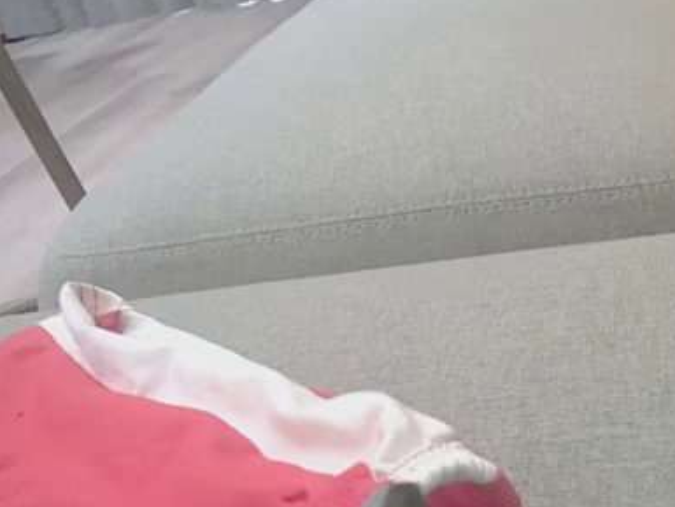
Operator: Give an estimate of the distance between the spot at pixel (114,57) and the spot at pixel (472,423).
a: 1.652 m
b: 2.369 m
c: 3.396 m
Robot: c
Operator: Report the depth value at the spot at pixel (137,190).
a: 0.703 m
b: 0.331 m
Robot: a
Operator: What's the spatial distance between the spot at pixel (179,221) and the spot at pixel (658,6)?
a: 0.066 m
b: 0.257 m
c: 0.130 m
d: 0.510 m
Robot: d
Operator: i need the depth for the spot at pixel (297,242)
a: 0.614 m
b: 0.308 m
c: 0.435 m
Robot: a
Operator: Which is closest to the camera between the spot at pixel (114,57) and the spot at pixel (658,6)?
a: the spot at pixel (114,57)
b: the spot at pixel (658,6)
Robot: b
